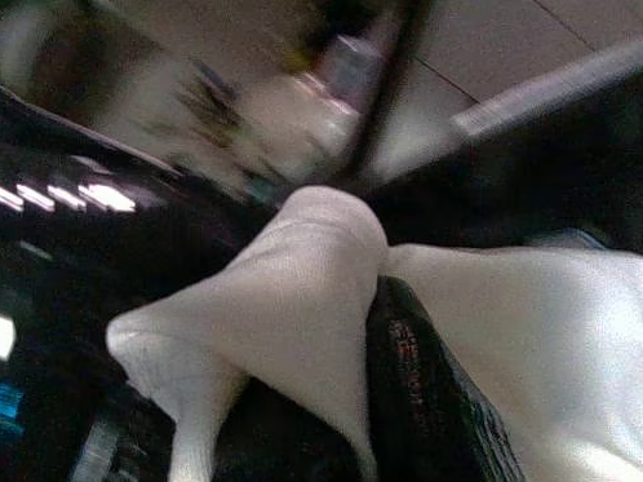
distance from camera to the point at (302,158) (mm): 1014
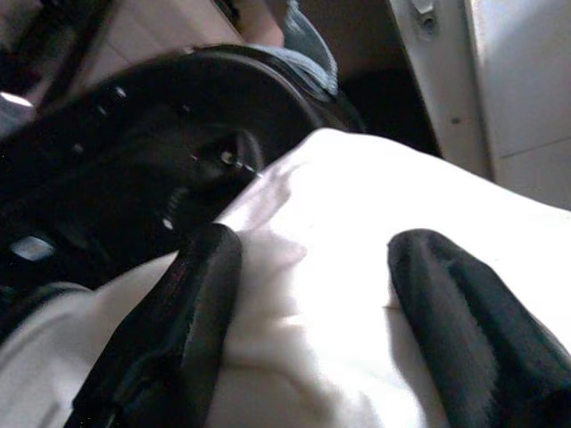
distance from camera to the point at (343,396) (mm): 65
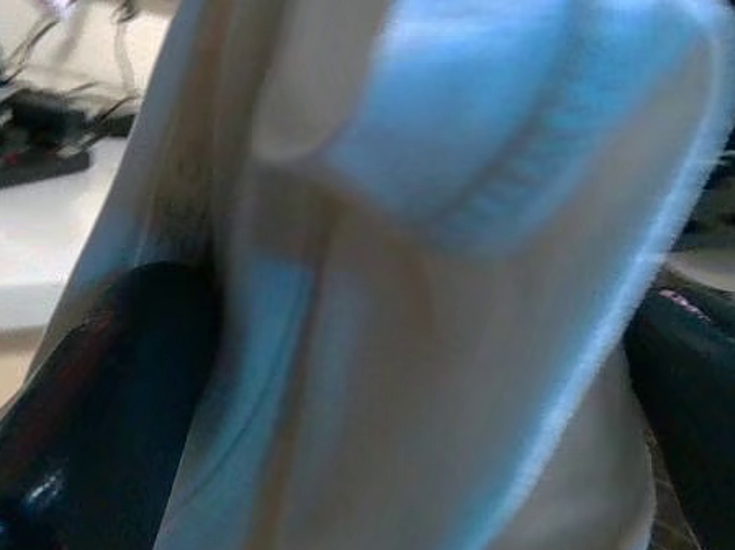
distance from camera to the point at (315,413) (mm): 93
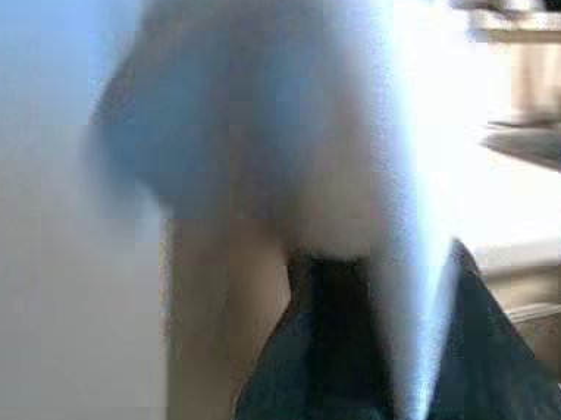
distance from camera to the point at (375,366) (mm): 60
